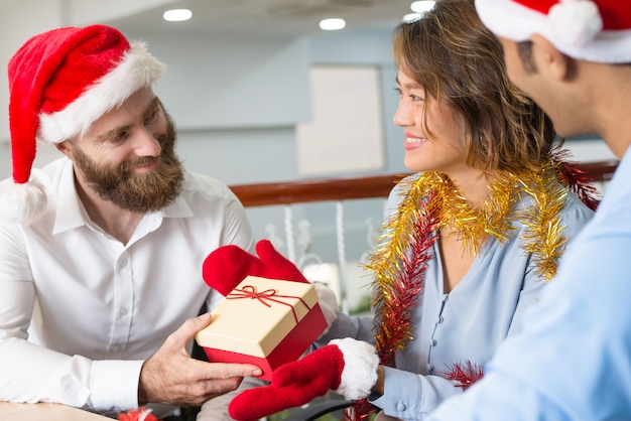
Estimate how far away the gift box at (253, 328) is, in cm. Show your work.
Edges: (224, 362), (307, 282)
True span ~ 18.1 cm
Span in the image = sqrt((307 - 224)**2 + (362 - 282)**2) = 115 px
Focal length ~ 700 px
Depth = focal length * true span / span in the image = 700 * 18.1 / 115 = 110.2 cm
